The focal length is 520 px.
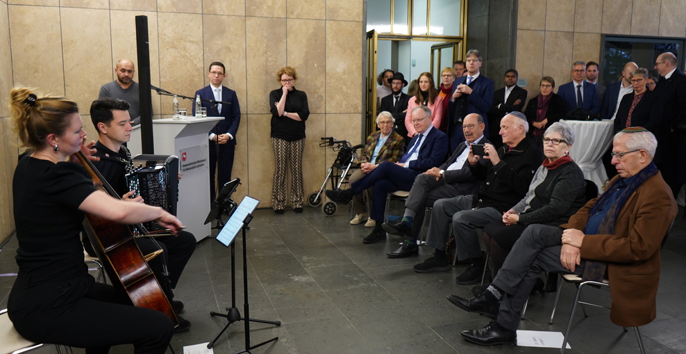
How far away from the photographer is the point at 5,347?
2.00 m

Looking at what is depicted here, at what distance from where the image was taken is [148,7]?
245 inches

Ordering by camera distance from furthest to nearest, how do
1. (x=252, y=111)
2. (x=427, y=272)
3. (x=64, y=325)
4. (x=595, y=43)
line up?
(x=595, y=43)
(x=252, y=111)
(x=427, y=272)
(x=64, y=325)

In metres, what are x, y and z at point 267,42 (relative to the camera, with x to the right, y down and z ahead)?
(-0.98, -1.76, 6.77)

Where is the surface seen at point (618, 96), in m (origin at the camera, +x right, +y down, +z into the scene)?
(3.86, -1.13, 7.27)

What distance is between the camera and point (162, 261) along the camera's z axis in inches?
119

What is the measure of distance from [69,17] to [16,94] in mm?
4657

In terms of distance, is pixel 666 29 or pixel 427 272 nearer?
pixel 427 272

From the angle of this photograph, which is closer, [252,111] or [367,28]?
[252,111]

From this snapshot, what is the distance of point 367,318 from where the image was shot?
3465mm

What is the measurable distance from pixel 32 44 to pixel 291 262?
4012 mm

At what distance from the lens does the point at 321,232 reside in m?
5.70

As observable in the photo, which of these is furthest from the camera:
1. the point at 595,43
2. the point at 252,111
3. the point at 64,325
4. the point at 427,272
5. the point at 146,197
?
the point at 595,43

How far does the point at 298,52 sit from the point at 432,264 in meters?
3.72

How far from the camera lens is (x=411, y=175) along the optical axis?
534 centimetres

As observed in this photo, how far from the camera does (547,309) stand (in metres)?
3.63

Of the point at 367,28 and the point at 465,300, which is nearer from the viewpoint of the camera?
the point at 465,300

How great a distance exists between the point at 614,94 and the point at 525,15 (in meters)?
1.79

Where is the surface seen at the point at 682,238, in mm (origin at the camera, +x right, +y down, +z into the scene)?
(3619, 652, 5535)

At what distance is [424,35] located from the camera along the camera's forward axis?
29.5 feet

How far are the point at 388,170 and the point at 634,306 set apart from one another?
2.96 m

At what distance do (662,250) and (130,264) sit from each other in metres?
4.99

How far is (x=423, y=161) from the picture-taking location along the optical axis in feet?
17.4
